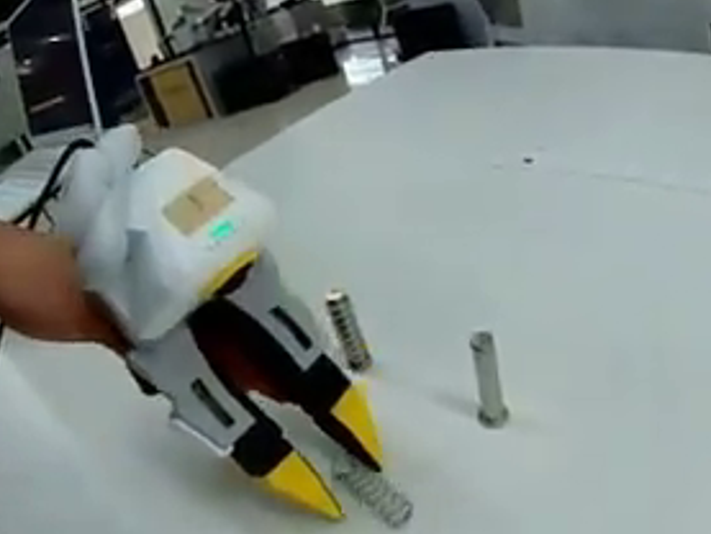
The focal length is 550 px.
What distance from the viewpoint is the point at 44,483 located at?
13.39 inches

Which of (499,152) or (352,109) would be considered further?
(352,109)

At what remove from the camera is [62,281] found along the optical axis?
9.27 inches

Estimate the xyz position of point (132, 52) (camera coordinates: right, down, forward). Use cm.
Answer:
(-237.1, -242.4, 525.9)

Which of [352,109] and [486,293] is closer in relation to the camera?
[486,293]

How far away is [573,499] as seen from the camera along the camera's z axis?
0.229 meters

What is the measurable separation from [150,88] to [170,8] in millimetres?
1161

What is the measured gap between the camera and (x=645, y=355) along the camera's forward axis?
0.292 metres

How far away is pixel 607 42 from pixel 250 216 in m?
1.191

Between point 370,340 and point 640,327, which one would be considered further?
point 370,340

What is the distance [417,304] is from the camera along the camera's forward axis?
39.8 cm

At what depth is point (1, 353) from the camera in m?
0.563

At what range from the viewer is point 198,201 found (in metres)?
0.192

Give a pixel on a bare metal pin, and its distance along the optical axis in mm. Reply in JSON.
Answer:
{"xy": [488, 376], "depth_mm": 266}

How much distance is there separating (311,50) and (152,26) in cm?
187.0

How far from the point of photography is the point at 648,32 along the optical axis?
3.363ft

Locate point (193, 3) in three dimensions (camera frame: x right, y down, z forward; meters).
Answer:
(-1.779, -3.065, 5.493)

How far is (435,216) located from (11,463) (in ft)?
1.455
